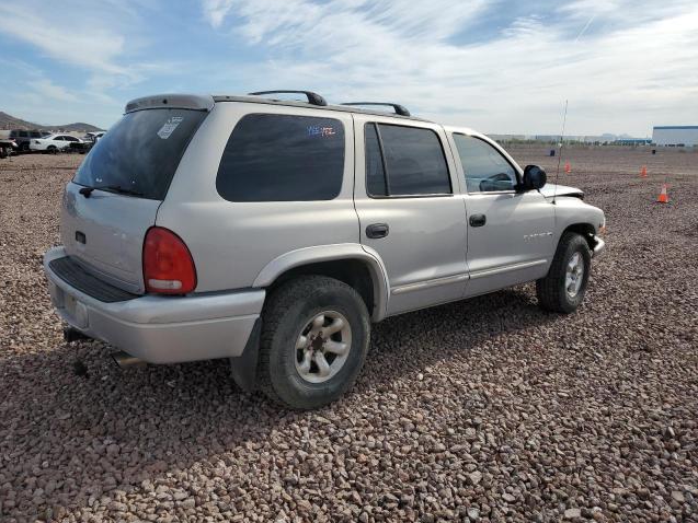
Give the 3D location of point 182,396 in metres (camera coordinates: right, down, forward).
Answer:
(-1.07, 0.87, 3.48)

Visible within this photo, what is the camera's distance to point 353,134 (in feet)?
11.5

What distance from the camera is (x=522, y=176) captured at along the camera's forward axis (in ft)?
15.2

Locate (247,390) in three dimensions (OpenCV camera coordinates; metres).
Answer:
(-0.60, 0.76, 3.17)

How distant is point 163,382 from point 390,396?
1533 mm

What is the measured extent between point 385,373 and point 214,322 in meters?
1.56

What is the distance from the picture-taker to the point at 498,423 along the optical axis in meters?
3.28

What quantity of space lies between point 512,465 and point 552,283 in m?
2.59

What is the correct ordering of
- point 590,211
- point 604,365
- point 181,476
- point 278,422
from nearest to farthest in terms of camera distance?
point 181,476 < point 278,422 < point 604,365 < point 590,211

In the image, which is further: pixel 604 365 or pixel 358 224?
pixel 604 365

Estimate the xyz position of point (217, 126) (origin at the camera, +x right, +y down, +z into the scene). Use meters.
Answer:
(-0.71, -0.73, 2.91)

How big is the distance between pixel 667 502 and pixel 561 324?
2.51 metres

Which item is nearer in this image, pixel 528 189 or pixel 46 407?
pixel 46 407

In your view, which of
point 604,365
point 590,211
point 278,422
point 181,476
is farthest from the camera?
point 590,211

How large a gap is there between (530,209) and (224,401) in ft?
9.78

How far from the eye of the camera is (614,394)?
12.1 ft

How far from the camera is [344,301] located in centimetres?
330

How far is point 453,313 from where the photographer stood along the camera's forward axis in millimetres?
5228

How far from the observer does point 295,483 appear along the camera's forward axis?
2703mm

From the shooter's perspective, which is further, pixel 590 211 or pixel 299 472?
pixel 590 211

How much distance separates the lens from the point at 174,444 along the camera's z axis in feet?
9.76

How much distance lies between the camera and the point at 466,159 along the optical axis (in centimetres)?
426

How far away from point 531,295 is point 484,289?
5.37 ft
